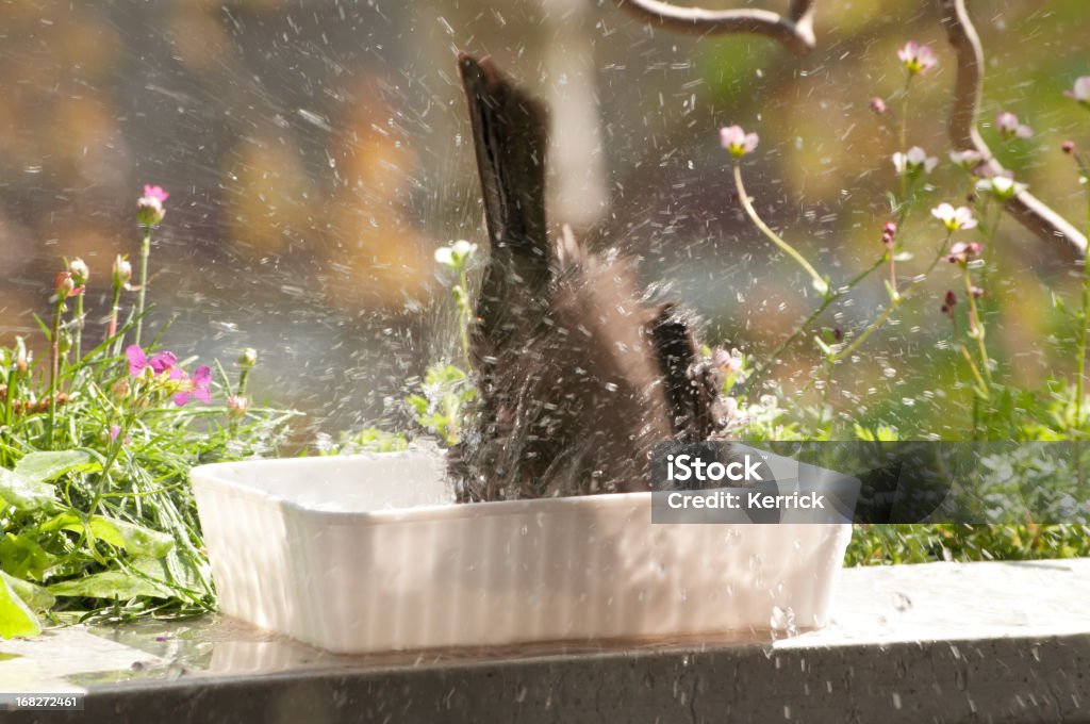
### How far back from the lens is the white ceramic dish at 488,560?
72.2 centimeters

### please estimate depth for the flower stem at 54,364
90.7 centimeters

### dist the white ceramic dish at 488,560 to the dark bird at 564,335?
10.0 centimeters

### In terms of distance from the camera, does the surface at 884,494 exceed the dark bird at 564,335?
Yes

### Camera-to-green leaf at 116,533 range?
82.1 centimeters

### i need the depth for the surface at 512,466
76.4 centimeters

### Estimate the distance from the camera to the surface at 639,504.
72.5 centimeters

